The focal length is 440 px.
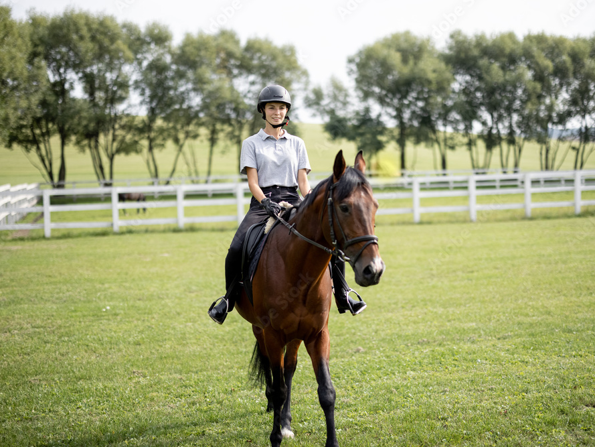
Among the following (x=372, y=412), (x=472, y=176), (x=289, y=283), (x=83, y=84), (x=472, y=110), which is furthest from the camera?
(x=472, y=110)

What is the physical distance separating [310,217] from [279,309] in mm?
794

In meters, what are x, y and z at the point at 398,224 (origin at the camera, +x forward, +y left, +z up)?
(17.71, -4.11, -0.05)

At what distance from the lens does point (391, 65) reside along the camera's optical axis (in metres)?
42.4

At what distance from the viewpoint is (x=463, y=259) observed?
11.0 metres

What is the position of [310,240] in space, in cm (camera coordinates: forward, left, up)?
(336, -10, -13)

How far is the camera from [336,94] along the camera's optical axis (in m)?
48.5

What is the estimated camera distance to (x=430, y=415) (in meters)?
4.02

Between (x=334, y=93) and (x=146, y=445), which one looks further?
(x=334, y=93)

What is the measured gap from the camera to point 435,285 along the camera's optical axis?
346 inches

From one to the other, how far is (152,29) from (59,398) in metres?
41.2

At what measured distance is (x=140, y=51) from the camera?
3964 cm

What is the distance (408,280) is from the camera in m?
9.34

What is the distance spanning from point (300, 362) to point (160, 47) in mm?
41060

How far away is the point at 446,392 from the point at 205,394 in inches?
100

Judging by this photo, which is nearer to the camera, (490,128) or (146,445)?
(146,445)

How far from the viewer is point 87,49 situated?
3428cm

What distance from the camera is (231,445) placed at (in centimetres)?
380

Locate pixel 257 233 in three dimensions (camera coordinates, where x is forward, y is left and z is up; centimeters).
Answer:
(411, 37, -9)

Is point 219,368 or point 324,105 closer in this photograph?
point 219,368

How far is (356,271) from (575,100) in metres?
45.8

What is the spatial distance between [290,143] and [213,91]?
3860cm

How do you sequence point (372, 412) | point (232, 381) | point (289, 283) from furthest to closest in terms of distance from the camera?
point (232, 381) → point (372, 412) → point (289, 283)
